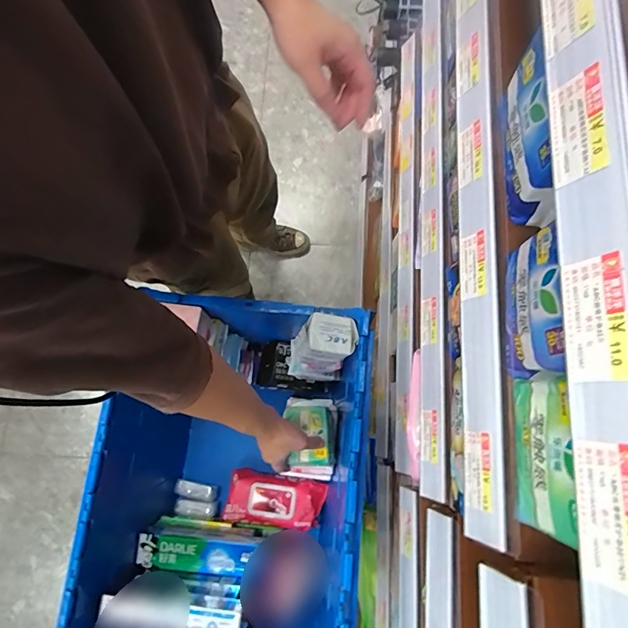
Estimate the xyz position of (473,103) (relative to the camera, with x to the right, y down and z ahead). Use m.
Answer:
(0.166, -0.219, 0.436)

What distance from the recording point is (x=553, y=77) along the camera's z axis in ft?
0.832

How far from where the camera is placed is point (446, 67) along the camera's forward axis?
62.6cm

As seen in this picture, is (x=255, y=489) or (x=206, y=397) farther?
(x=255, y=489)

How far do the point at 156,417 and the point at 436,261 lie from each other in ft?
2.544

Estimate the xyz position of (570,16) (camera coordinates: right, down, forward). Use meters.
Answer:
(0.153, -0.177, 0.250)

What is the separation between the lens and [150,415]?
3.316 ft

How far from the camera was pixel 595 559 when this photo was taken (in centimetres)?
19.5

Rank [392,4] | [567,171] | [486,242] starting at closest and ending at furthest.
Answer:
1. [567,171]
2. [486,242]
3. [392,4]

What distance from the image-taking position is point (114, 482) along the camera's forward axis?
835 millimetres

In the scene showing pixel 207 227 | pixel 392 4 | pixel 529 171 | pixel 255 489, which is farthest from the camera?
pixel 392 4

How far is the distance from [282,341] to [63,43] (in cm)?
68.6

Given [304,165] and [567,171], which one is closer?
[567,171]

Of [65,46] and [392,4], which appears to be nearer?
[65,46]

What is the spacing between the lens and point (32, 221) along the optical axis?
27.0 cm

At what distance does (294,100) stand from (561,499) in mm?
1938

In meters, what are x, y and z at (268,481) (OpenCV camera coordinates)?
(-0.100, 0.368, 0.923)

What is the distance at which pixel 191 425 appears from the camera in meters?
1.029

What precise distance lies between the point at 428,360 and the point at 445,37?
487mm

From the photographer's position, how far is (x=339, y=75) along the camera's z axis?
0.504 meters

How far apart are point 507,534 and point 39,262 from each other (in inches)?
15.48

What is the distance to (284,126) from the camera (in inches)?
71.92

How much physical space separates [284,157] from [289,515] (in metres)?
1.395
